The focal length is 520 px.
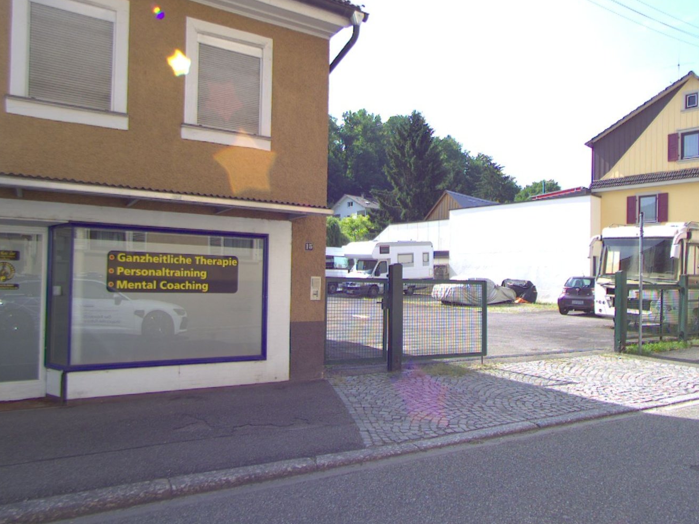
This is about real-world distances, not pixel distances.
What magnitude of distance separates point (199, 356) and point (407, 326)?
7817mm

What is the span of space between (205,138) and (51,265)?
7.92 ft

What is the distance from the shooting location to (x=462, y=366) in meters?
8.81

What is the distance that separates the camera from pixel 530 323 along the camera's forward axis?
15.2 meters

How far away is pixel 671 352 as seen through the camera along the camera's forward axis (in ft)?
34.3

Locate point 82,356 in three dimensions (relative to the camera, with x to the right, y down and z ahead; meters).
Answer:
(-3.22, 1.11, 6.32)

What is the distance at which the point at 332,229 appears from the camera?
161ft

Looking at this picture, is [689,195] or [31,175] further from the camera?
[689,195]

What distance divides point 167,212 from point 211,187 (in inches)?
26.9

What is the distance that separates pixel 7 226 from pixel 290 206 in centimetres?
338

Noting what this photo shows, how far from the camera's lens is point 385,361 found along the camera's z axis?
8.47 m

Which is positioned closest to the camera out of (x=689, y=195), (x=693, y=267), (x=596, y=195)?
(x=693, y=267)

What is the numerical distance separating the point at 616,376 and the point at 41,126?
357 inches

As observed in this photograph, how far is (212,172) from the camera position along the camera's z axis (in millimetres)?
7058

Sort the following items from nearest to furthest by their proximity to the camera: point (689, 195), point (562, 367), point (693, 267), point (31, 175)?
point (31, 175), point (562, 367), point (693, 267), point (689, 195)

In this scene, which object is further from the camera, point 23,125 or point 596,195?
point 596,195

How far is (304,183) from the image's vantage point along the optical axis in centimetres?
781

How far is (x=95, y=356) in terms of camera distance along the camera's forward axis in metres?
6.39

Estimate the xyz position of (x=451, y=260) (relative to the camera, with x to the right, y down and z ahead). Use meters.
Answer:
(6.11, -0.07, 31.18)

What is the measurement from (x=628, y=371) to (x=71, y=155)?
361 inches

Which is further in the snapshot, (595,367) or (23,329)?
(595,367)

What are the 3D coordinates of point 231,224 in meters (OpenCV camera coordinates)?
(-1.62, -0.49, 7.19)

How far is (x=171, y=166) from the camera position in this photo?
676 centimetres
